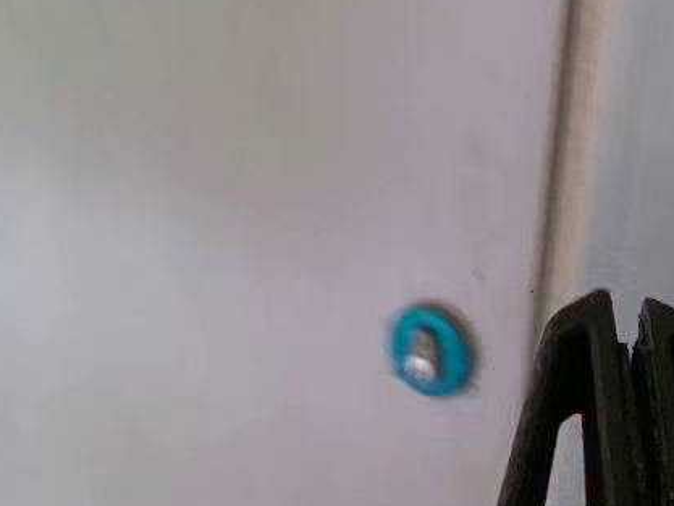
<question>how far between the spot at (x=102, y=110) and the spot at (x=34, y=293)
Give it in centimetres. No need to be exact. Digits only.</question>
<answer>16</answer>
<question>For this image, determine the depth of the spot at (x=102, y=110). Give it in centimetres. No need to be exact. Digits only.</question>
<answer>65</answer>
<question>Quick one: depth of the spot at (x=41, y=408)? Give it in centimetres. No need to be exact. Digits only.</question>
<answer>77</answer>
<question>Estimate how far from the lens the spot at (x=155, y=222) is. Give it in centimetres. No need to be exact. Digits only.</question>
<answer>65</answer>
